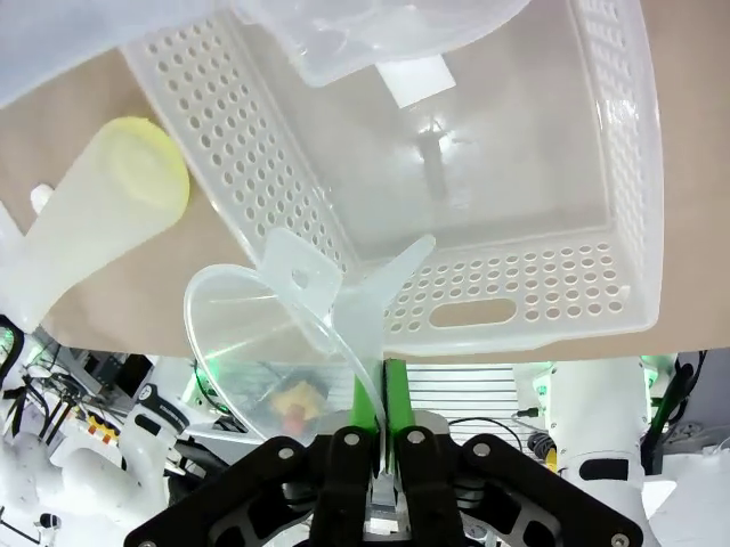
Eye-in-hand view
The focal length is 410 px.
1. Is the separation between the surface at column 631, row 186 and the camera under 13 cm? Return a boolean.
False
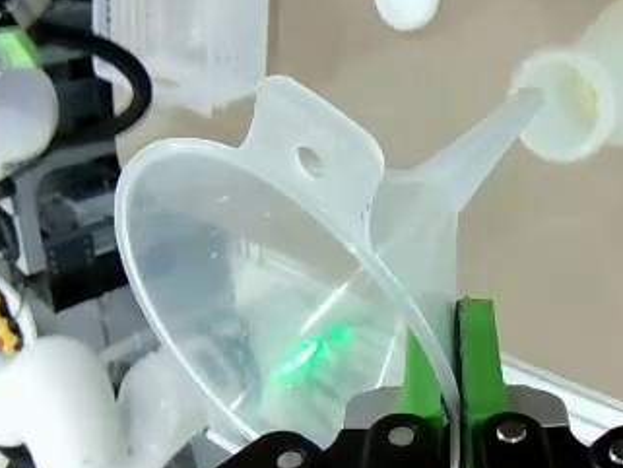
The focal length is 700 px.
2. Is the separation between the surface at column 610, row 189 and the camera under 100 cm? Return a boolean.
True
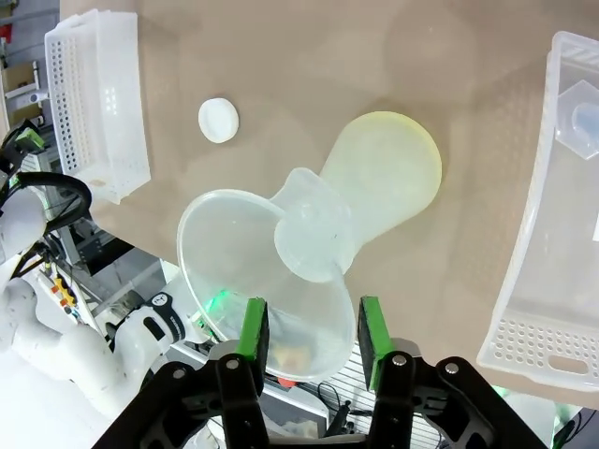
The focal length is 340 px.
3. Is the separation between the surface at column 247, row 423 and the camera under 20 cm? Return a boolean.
True
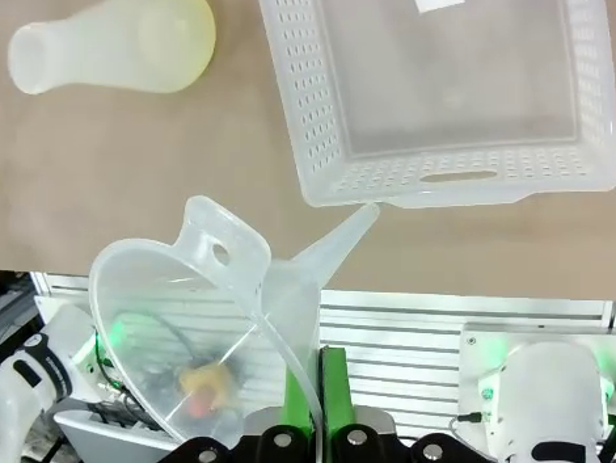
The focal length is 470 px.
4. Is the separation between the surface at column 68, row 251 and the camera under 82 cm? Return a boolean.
True
